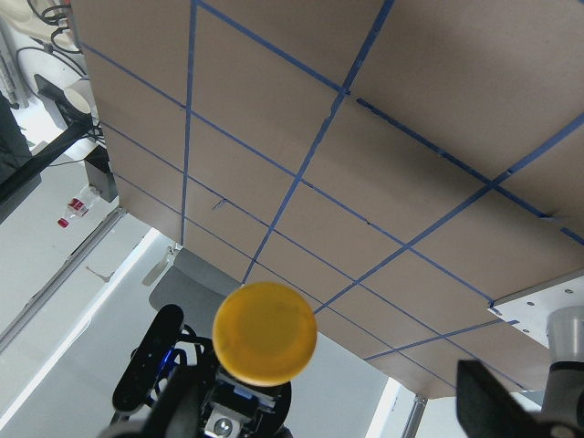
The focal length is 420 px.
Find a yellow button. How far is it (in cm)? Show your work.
Pixel: (265, 326)
Endpoints: (213, 334), (316, 334)
Size in the image = 316 − 213 = 103 px
Real size ≈ 3.9 cm
Distance = focal length × real size ÷ size in the image = 420 × 3.9 ÷ 103 = 15.9 cm
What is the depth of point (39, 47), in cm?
101.7
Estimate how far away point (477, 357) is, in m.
1.00
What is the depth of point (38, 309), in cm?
122.6
